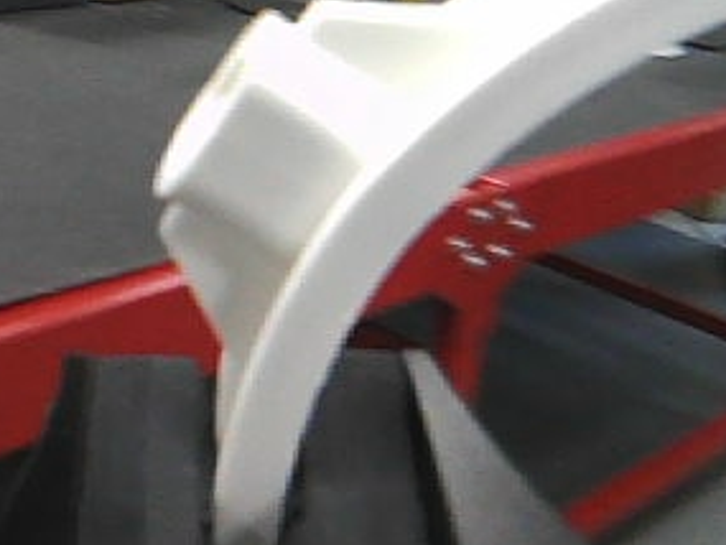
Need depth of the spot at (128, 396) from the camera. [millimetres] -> The depth is 102 millimetres.
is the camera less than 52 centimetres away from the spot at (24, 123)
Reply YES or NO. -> NO
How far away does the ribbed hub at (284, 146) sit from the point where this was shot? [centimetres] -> Its depth is about 9.6 centimetres.
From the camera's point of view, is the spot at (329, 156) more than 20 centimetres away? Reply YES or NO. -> NO
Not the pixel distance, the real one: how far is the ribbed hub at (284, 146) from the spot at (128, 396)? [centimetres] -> Approximately 2.4 centimetres.
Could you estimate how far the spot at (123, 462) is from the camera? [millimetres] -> Depth: 95 millimetres.
